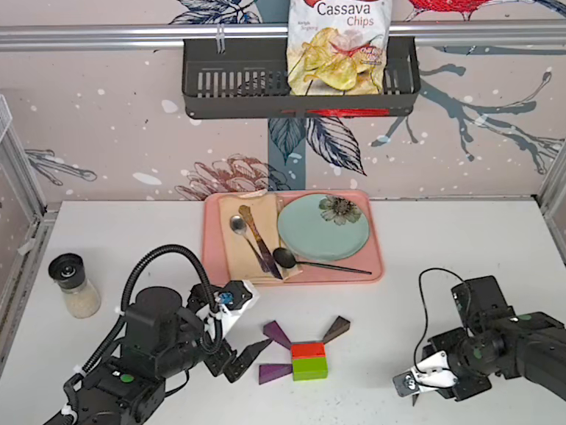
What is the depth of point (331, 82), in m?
0.884
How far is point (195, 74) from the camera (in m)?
0.956
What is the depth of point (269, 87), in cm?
107.6
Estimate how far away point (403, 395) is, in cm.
78.0
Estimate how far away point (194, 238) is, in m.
1.169
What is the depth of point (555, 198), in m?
1.228
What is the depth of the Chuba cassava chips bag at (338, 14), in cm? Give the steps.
True size: about 16.3 cm
Endpoints: (288, 14), (389, 14)
Size in the image = 389 - 288 = 101 px
Focal length: about 530 px
Depth = focal length * true size / size in the image = 530 * 16.3 / 101 = 85.5 cm
